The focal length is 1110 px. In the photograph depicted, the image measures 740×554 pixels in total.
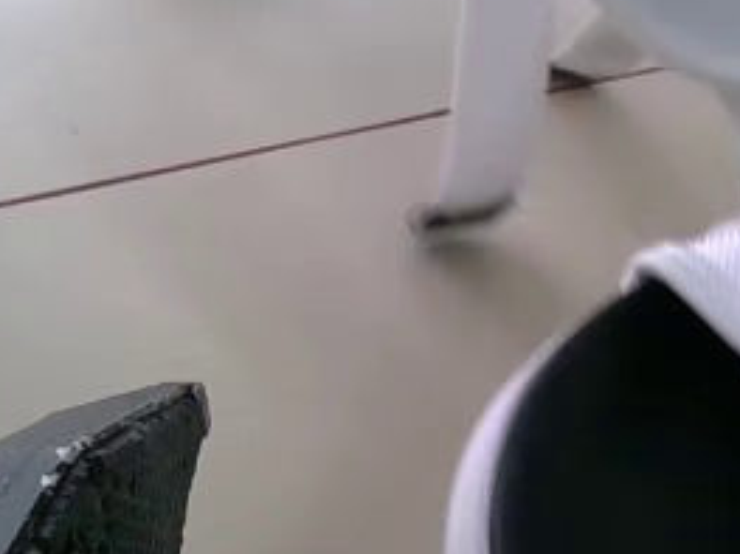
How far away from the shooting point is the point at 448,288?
0.915 ft

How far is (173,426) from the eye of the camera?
0.308 feet

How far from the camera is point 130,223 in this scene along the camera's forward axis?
0.28 meters

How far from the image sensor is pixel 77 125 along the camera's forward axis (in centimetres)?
30.2

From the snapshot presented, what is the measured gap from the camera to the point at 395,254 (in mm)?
285

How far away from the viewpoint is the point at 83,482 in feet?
0.24

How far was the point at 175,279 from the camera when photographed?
265 mm

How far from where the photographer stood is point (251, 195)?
294mm

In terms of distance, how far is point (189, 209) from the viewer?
285 mm
